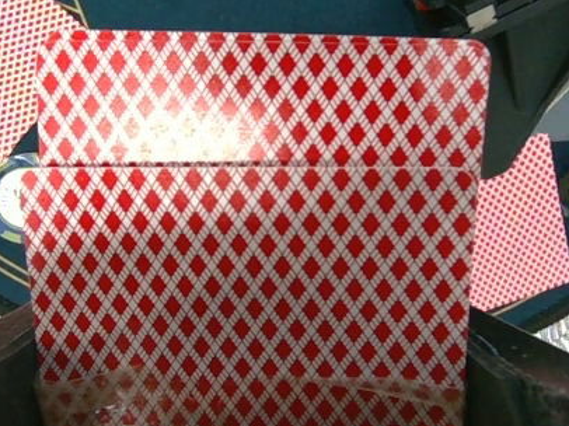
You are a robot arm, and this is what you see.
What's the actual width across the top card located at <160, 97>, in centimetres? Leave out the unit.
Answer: 1.7
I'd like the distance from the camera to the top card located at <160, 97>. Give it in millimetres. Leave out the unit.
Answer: 84
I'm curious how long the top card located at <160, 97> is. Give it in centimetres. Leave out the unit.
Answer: 6.2
